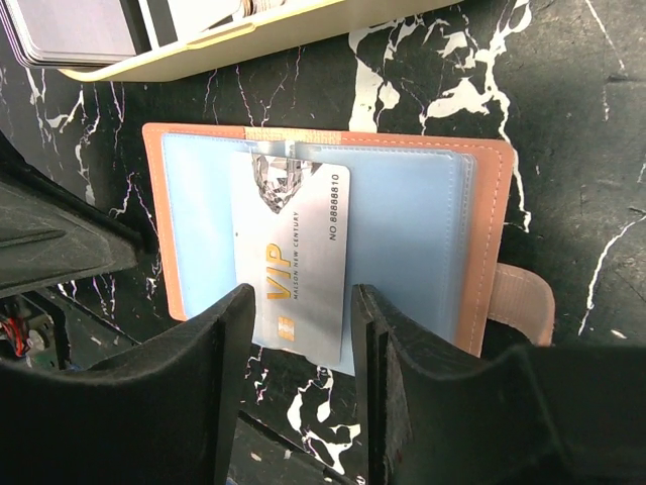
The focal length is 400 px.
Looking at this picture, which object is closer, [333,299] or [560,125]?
[560,125]

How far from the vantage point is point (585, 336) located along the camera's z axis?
5.13 inches

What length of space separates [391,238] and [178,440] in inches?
3.85

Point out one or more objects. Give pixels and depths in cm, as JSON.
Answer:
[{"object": "silvery VIP credit card", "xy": [293, 252], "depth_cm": 16.6}]

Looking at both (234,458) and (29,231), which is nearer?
(29,231)

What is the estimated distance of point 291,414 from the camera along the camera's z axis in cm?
21.2

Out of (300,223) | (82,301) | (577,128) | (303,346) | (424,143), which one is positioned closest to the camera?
(577,128)

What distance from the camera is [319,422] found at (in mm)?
204

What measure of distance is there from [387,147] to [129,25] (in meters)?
0.109

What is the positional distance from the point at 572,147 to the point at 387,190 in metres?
0.057

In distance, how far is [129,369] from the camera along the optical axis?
6.9 cm

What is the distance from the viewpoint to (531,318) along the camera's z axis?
13.5 centimetres

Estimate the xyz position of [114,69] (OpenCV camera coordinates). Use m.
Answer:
(-0.070, -0.059, 0.131)

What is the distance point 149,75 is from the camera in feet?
0.478

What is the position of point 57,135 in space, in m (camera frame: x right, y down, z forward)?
(-0.158, -0.065, 0.233)

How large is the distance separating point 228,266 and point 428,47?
0.405 ft

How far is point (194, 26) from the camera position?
0.135m

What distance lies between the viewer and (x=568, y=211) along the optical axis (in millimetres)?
121
